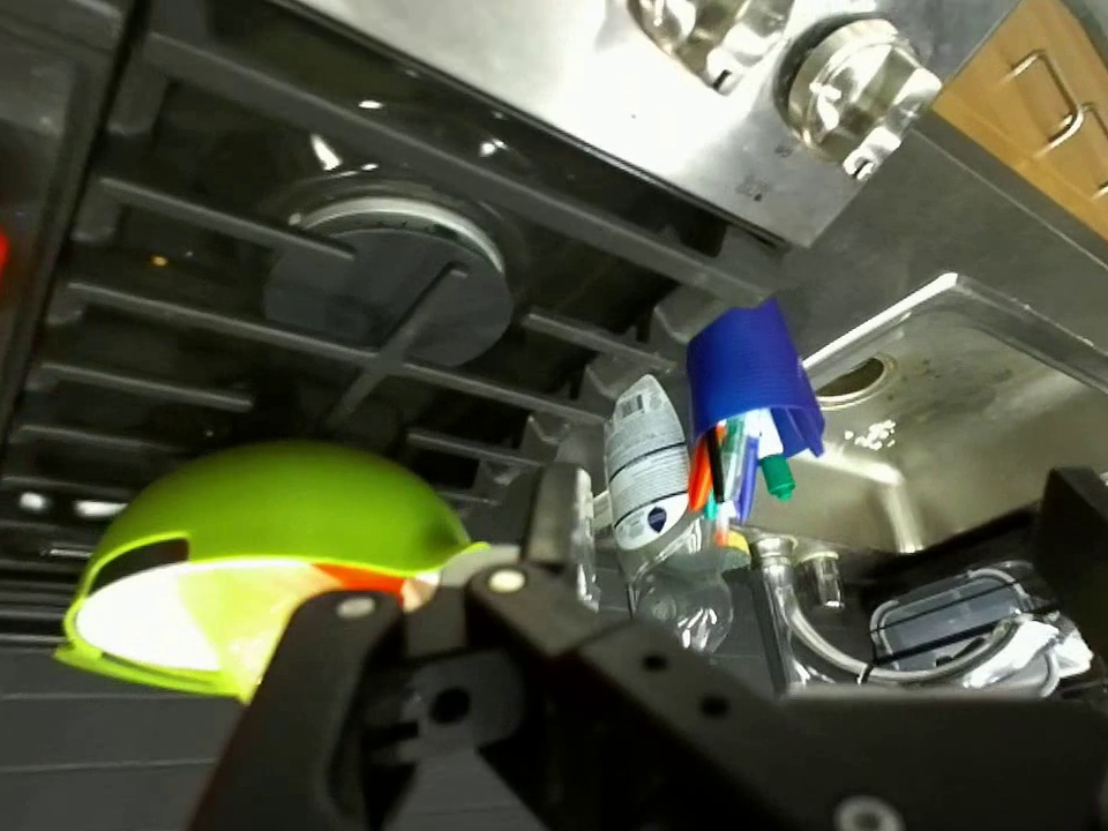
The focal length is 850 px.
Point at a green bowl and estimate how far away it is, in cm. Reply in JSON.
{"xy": [300, 498], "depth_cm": 36.3}
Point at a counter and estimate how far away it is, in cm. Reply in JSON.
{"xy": [912, 219], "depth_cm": 49.8}
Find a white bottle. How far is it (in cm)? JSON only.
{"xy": [645, 450], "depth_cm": 54.8}
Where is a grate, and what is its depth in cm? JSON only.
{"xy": [209, 323], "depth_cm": 33.3}
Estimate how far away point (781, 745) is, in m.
0.078
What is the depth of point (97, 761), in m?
0.606
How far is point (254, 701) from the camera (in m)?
0.091
